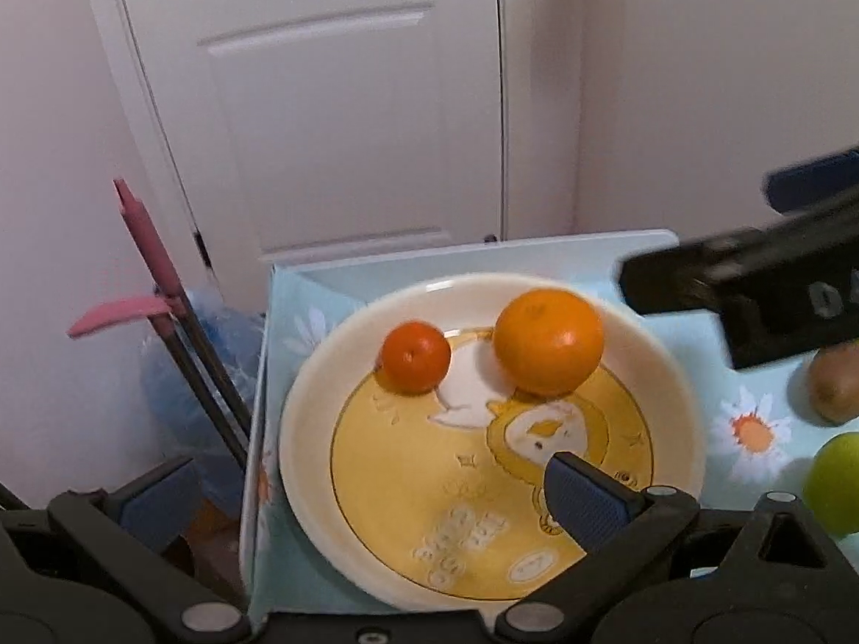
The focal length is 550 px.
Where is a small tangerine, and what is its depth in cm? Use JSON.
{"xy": [416, 357], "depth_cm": 27.3}
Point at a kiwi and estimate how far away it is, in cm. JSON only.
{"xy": [843, 383], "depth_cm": 21.9}
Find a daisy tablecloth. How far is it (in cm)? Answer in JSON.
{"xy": [747, 438], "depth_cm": 24.3}
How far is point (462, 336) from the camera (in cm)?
31.2
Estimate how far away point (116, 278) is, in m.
0.993
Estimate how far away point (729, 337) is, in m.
0.084
